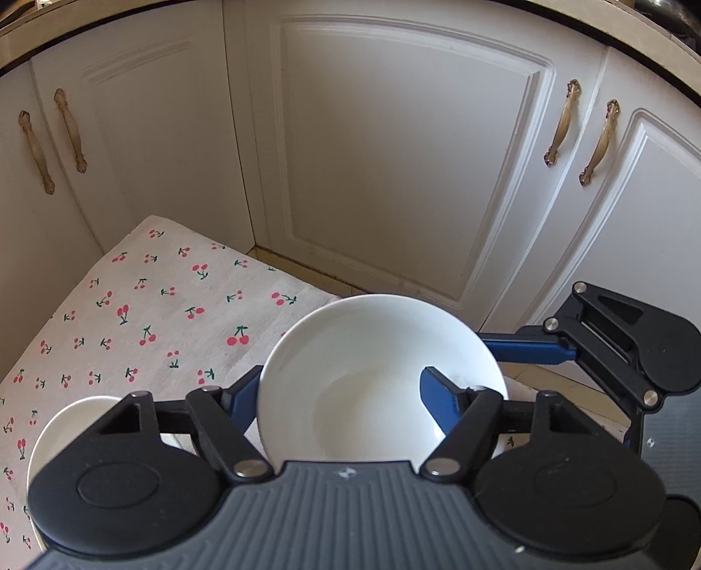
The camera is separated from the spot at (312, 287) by 23.6 cm.
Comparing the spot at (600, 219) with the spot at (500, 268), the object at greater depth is the spot at (500, 268).
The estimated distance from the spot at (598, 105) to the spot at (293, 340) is 46.8 cm.
